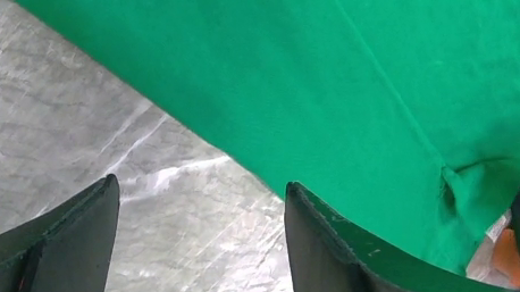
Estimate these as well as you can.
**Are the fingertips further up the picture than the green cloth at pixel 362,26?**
No.

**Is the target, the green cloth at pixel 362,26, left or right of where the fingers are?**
Should be right.

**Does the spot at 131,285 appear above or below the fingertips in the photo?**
The spot at 131,285 appears below the fingertips in the photo.

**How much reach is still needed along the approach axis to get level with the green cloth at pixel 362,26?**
14.6 centimetres or so.

